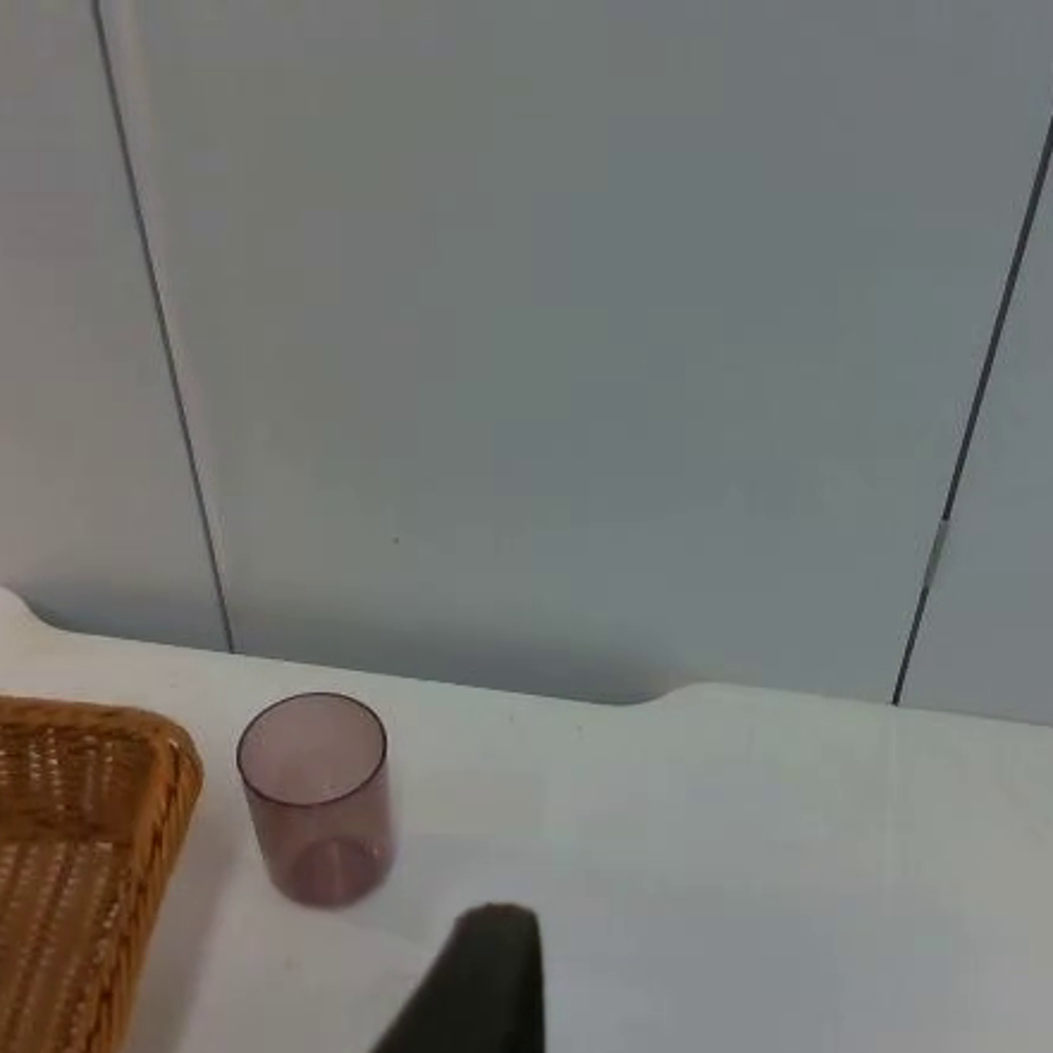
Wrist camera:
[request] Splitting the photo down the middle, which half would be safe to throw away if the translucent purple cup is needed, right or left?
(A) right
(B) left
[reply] A
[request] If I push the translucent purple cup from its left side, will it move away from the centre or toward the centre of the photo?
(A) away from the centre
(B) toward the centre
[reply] B
